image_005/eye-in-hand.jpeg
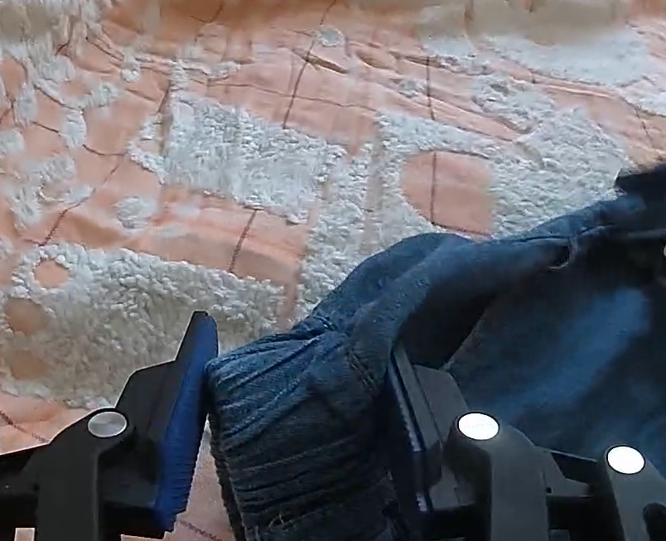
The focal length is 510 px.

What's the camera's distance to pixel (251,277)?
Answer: 0.191 m from the camera.
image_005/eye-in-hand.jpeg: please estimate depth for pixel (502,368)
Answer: Maybe 0.145 m.
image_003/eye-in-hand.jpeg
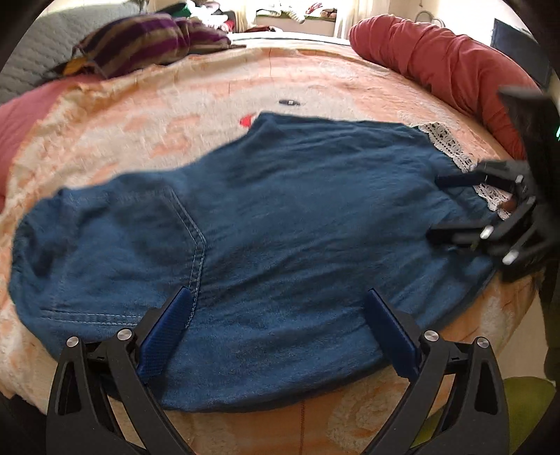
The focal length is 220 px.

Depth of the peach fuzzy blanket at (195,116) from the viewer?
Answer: The peach fuzzy blanket at (195,116) sits about 0.251 m away.
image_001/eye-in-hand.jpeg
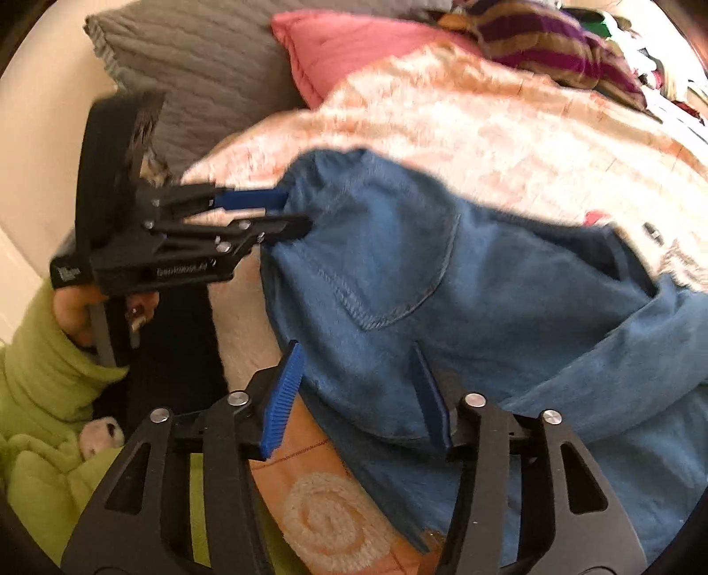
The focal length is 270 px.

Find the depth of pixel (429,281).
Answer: The depth is 0.155 m.
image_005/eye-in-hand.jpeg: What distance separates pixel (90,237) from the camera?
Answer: The depth is 0.191 m.
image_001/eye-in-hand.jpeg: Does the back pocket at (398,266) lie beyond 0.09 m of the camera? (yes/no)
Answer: Yes.
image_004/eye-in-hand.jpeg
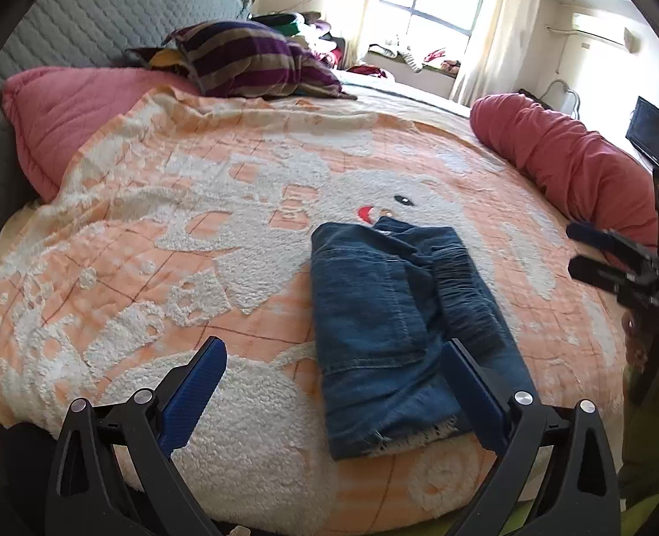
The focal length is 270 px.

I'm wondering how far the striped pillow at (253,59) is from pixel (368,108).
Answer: 0.405 m or so.
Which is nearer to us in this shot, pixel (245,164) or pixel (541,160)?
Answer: It looks like pixel (245,164) is nearer.
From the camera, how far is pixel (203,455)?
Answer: Its depth is about 0.126 m.
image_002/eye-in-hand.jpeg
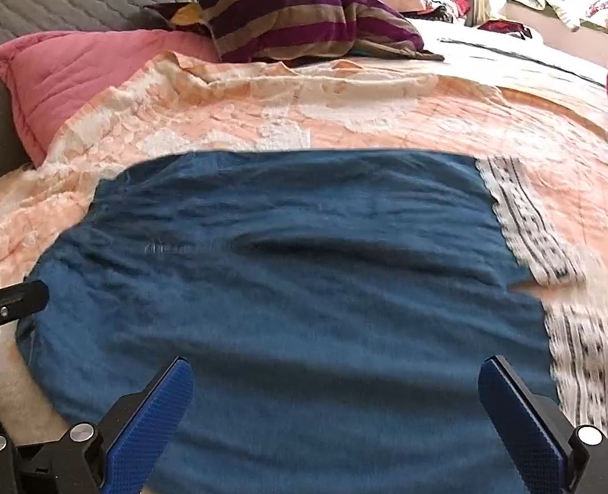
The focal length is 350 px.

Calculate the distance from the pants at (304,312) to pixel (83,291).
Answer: Close to 0.191 m.
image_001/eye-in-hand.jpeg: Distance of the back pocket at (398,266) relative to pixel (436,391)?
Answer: About 0.105 m, straight-line.
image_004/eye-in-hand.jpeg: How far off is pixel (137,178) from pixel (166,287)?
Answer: I get 0.232 m.
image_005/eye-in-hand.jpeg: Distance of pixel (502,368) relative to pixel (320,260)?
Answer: 0.087 m or so.
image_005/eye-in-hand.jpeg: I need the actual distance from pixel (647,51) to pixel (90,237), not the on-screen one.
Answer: About 0.465 m, straight-line.
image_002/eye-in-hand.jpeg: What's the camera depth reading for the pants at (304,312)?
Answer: Maybe 0.233 m.
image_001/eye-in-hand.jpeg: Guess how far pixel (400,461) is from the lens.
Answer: It's about 0.101 m away.
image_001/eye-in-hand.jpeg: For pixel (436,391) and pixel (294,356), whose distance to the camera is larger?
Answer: The more distant is pixel (294,356).
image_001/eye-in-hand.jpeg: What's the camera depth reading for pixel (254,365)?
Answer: 0.168 m, roughly.
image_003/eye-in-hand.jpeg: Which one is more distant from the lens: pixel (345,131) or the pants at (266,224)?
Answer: That's pixel (345,131).
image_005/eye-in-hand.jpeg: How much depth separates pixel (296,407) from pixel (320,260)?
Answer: 0.089 m behind.
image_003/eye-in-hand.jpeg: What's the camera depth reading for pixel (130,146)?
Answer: Pixel (130,146) sits about 0.215 m away.
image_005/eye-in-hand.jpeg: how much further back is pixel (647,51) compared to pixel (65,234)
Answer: 0.181 m, approximately.
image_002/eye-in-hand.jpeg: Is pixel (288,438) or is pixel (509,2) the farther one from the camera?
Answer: That would be pixel (509,2).
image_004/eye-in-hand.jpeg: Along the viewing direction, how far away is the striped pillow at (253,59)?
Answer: Roughly 0.506 m from the viewpoint.
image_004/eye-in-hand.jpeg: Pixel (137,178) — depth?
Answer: It's 0.311 m away.
